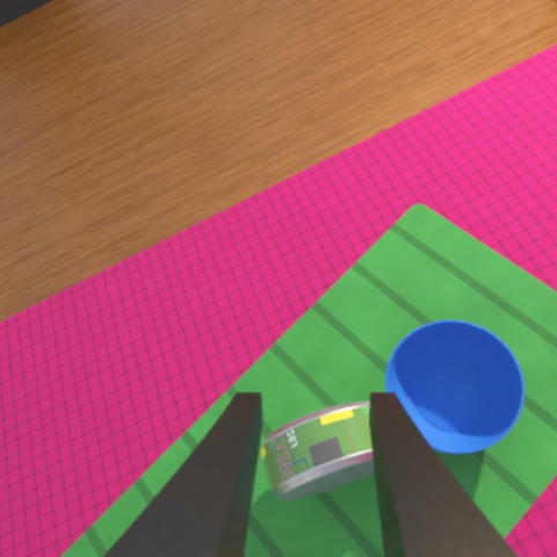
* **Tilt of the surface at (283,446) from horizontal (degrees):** 28
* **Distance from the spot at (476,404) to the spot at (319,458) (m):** 0.129
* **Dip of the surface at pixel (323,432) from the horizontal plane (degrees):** 8
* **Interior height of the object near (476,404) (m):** 0.032
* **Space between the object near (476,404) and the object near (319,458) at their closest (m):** 0.004
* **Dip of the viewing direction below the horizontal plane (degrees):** 59
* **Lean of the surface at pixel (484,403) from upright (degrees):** 89
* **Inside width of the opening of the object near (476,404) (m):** 0.085
